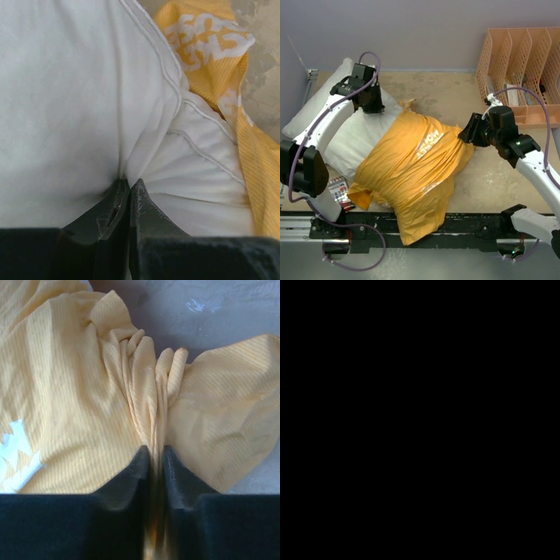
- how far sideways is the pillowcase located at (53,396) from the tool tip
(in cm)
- 6.7 centimetres to the left.
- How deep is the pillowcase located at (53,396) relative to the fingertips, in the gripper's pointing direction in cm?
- About 3.4 centimetres.
